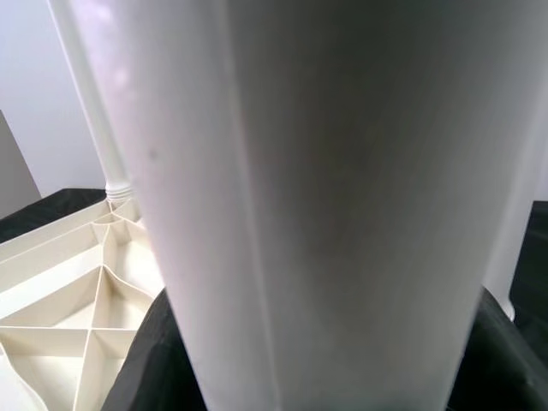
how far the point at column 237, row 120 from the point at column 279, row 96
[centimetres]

0.6 cm.

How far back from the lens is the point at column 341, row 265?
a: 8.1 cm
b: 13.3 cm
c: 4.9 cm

c: 4.9 cm

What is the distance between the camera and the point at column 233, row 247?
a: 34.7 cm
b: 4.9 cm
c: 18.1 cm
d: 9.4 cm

b: 4.9 cm

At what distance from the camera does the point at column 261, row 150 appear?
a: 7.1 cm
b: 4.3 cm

b: 4.3 cm

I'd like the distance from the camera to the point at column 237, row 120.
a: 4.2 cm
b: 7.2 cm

a: 4.2 cm

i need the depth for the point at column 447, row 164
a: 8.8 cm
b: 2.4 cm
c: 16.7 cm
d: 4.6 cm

d: 4.6 cm

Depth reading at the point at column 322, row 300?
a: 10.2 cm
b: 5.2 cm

b: 5.2 cm

